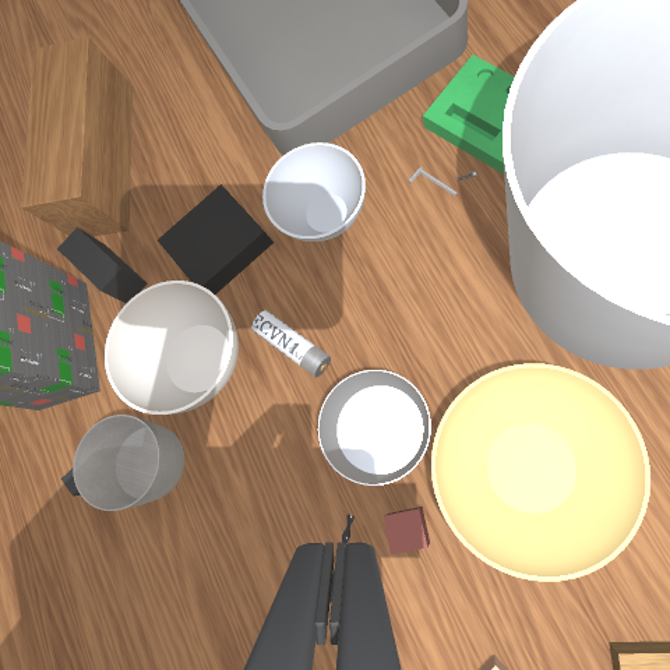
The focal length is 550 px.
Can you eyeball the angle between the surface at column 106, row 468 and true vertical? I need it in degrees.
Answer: 7 degrees
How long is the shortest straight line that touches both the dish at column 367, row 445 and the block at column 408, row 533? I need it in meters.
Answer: 0.021 meters
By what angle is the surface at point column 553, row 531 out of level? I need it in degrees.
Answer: 40 degrees
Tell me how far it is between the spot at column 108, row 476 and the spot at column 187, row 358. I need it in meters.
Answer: 0.115 meters
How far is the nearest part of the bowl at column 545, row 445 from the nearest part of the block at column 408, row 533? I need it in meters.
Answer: 0.019 meters
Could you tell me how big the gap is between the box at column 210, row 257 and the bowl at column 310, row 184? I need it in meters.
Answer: 0.015 meters
